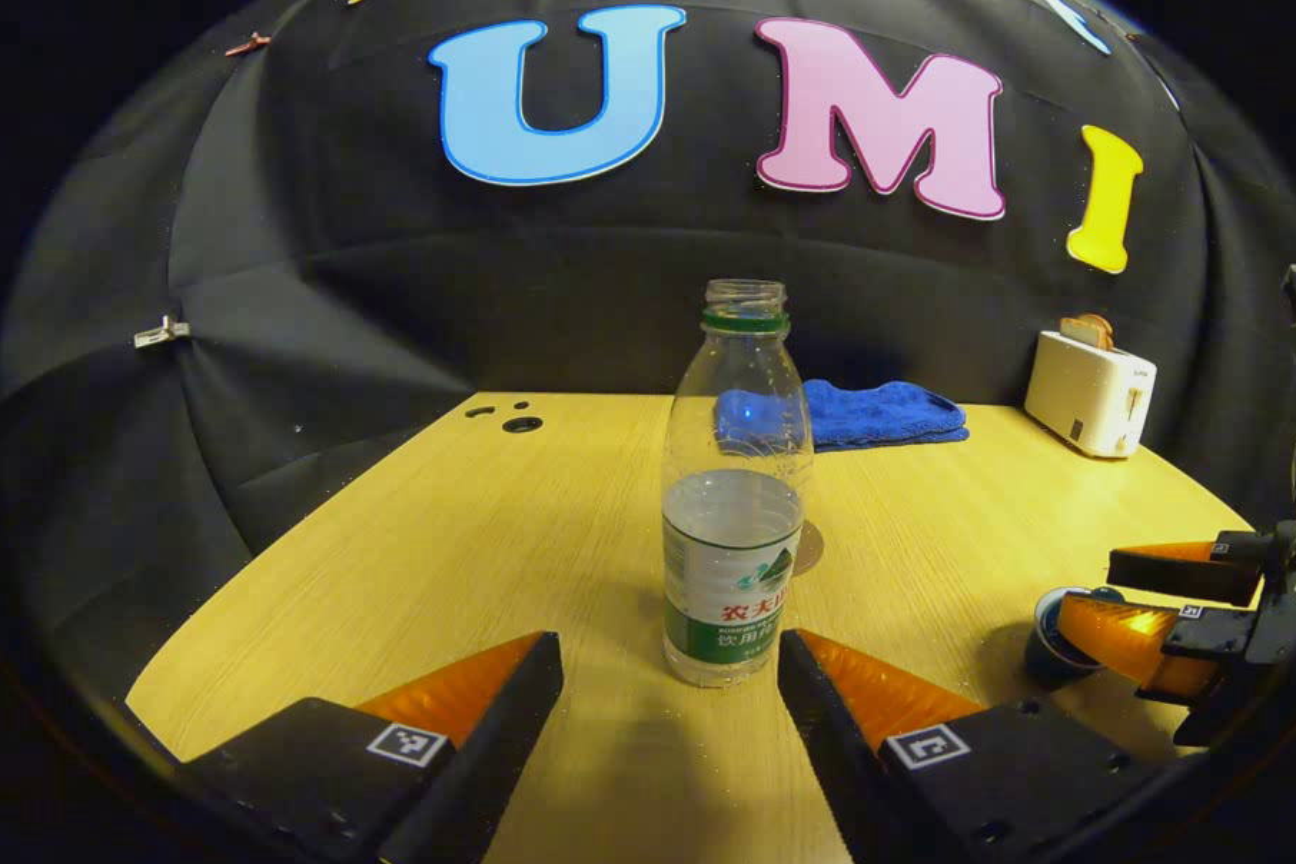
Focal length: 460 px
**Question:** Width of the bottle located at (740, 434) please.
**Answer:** 0.055 m

